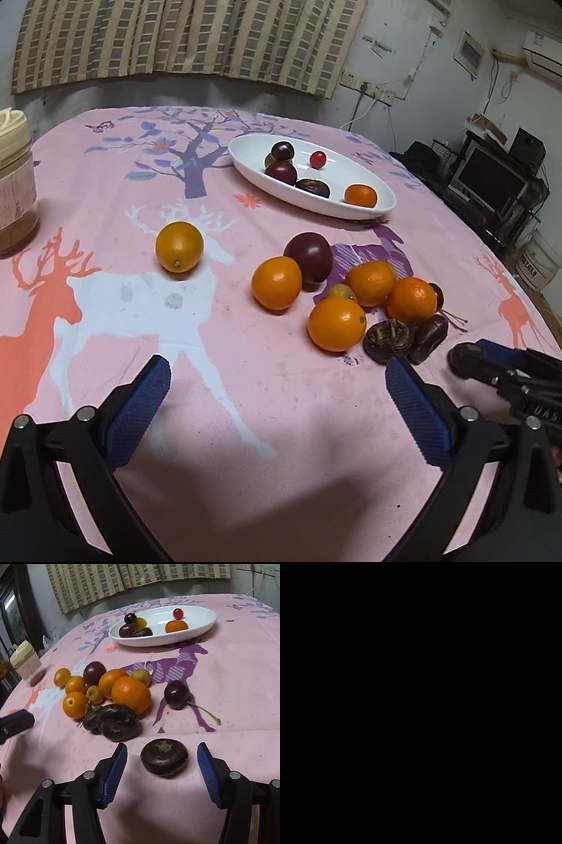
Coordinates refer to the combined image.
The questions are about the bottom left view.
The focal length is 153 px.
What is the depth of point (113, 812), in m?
0.102
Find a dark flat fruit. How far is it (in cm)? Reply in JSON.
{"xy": [164, 757], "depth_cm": 10.9}
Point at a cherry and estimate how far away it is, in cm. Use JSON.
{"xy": [176, 693], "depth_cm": 15.9}
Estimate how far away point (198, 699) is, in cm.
17.2
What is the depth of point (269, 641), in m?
0.227
